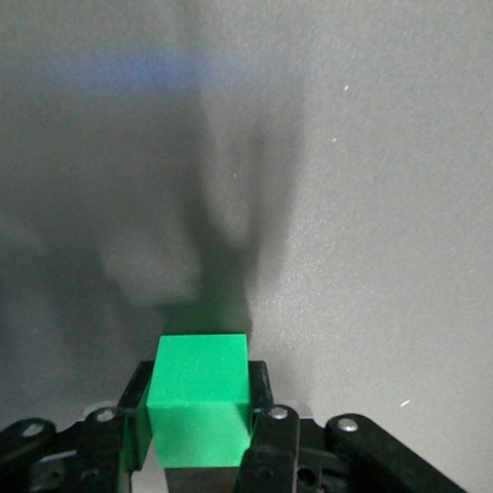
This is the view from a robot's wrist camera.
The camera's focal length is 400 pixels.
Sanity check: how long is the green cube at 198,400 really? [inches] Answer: 1.8 inches
